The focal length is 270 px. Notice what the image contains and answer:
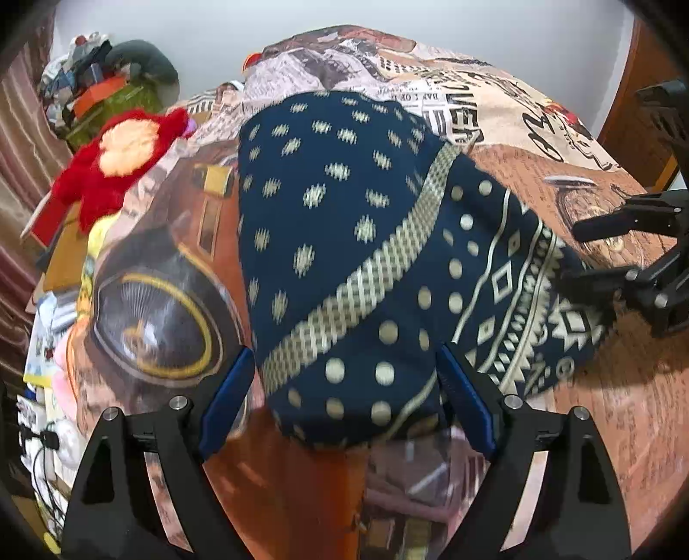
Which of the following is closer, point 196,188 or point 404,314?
point 404,314

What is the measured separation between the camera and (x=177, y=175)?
0.182 metres

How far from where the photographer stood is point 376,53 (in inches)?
16.43

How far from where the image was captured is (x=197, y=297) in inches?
5.86

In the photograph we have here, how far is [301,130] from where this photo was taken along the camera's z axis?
0.137 meters

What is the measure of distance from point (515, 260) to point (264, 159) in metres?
0.151

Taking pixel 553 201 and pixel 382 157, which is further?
pixel 553 201

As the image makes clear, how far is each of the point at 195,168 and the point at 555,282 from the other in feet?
0.888

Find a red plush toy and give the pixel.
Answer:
[114,163]

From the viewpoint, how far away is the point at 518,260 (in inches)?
4.72

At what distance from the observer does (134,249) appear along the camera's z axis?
145 mm

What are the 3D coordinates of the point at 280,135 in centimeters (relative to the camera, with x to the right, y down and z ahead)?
(-3.8, -8.6, 13.9)

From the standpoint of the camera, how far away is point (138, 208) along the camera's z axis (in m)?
0.166

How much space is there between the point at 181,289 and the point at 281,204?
0.285 ft

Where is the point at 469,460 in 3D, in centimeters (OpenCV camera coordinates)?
(7.4, 10.7, 11.8)

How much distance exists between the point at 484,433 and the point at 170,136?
52.4cm

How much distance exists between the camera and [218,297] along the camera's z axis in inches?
6.18

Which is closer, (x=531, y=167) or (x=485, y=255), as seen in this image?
(x=485, y=255)

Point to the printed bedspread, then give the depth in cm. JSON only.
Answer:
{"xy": [538, 128], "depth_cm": 26.6}
